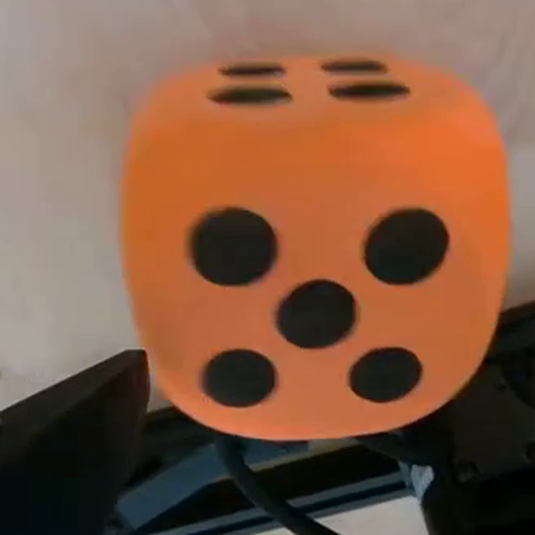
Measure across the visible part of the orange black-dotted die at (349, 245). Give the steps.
Physical span ≈ 7.5 cm
Edges: (124, 256), (508, 238)
Span in pixels = √((508 − 124)² + (256 − 238)²) = 384 px
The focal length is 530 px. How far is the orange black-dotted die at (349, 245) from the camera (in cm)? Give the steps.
Distance from the camera = focal length × physical span ÷ span in pixels = 530 × 7.5 ÷ 384 = 10.4 cm
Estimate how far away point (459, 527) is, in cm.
17.9
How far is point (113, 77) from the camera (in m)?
0.16
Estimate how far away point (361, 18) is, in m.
0.15
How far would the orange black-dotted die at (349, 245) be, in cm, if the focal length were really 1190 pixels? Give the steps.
Distance from the camera = focal length × physical span ÷ span in pixels = 1190 × 7.5 ÷ 384 = 23.2 cm
